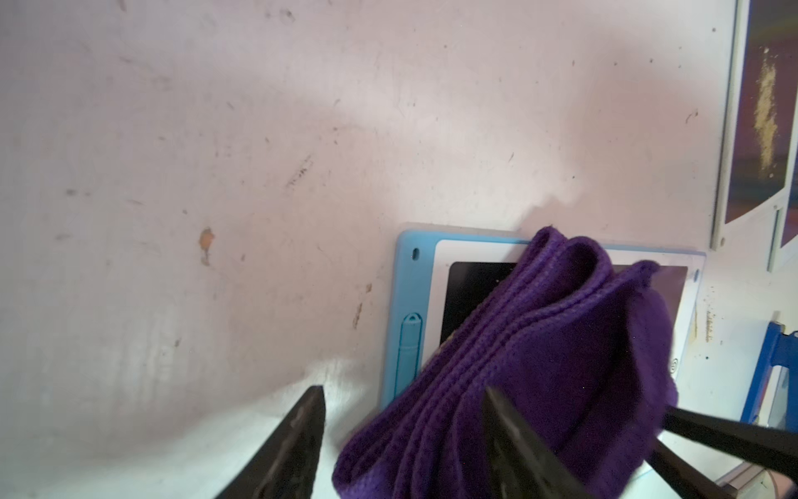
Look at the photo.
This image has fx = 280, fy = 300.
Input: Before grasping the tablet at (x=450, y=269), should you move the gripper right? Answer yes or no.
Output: Yes.
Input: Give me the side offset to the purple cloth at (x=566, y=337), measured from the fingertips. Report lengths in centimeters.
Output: Right: 7.8 centimeters.
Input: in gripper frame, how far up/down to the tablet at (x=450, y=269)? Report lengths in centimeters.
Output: Up: 2.3 centimeters.
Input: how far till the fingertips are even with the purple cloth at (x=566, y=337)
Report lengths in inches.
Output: About 1.4 inches.
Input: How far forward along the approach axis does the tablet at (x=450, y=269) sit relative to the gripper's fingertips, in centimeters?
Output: About 4.4 centimeters.
